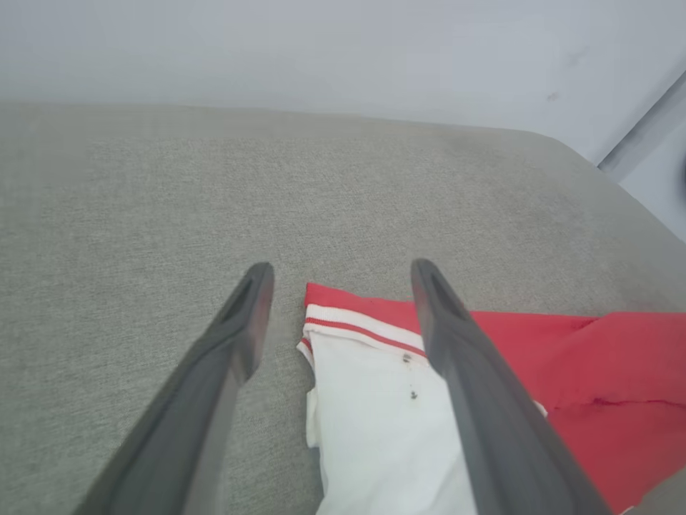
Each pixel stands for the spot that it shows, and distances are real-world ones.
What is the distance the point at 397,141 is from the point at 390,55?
247 millimetres

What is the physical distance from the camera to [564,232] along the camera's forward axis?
1.311 feet

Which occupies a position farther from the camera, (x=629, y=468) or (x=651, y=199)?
(x=651, y=199)

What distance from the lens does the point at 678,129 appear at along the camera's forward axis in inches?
39.17

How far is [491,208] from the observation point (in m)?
0.39

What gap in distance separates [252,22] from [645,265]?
615 millimetres

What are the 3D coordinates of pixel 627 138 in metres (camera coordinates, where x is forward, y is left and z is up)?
(1.154, -1.013, 0.424)

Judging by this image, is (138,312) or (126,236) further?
(126,236)

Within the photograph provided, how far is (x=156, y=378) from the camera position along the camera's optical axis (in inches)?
7.54

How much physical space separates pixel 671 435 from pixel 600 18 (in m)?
0.84

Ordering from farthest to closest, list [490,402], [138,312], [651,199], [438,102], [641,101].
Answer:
1. [651,199]
2. [641,101]
3. [438,102]
4. [138,312]
5. [490,402]

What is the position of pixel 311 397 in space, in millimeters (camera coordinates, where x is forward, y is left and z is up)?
(201, 17, -79)

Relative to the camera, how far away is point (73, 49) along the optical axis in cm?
42.4

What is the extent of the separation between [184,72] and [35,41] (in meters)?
0.17

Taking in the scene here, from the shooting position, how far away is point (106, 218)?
0.808ft

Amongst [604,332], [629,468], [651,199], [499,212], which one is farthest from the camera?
[651,199]

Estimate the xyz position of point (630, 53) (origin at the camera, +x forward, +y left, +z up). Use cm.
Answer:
(80.5, -73.0, 51.9)

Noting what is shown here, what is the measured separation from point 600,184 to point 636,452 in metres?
0.46

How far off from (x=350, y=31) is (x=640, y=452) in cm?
61.1

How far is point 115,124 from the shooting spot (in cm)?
32.7

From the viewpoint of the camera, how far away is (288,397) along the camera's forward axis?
20.5cm

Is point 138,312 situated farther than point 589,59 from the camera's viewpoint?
No

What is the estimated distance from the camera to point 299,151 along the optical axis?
36.5 cm
